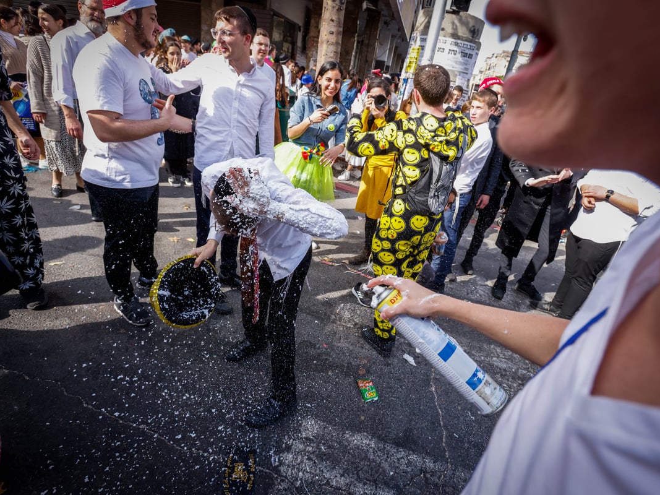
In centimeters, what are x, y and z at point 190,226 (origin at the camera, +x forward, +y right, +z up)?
(508, -205, 31)

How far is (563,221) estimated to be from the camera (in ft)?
13.4

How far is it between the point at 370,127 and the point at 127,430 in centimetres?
433

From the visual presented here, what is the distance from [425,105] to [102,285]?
11.5ft

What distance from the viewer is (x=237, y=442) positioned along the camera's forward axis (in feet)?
7.07

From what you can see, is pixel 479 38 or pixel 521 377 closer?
pixel 521 377

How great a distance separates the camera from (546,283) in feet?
17.5

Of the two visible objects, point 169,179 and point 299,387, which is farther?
point 169,179

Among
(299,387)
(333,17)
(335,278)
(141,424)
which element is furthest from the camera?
(333,17)

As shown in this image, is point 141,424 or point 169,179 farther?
point 169,179

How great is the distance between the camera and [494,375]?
3.09 m

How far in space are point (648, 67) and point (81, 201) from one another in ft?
20.9

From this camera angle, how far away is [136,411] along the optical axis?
2281 mm

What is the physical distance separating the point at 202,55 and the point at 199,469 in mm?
3505

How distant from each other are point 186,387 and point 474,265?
4.53 metres

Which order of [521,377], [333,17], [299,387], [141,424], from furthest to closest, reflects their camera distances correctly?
[333,17] > [521,377] > [299,387] > [141,424]

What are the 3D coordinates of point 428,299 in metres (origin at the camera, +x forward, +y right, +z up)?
(1.29, 0.38, -0.20)

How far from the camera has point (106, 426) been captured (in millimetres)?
2162

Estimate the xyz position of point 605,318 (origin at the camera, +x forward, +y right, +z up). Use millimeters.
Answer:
(543, 455, -116)

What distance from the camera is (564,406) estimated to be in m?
0.49

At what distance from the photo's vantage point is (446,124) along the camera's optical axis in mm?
2704

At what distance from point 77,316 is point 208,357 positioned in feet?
4.21

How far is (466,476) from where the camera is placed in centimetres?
215
